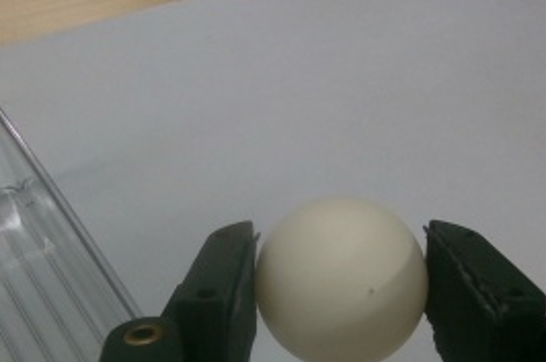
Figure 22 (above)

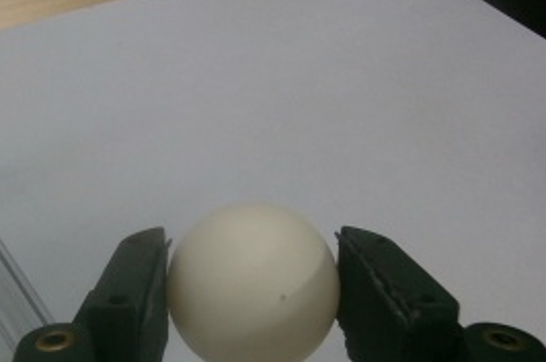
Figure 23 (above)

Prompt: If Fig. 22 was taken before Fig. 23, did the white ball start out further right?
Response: yes

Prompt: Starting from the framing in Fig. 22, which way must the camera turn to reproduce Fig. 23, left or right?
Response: right

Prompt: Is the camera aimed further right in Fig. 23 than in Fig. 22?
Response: yes

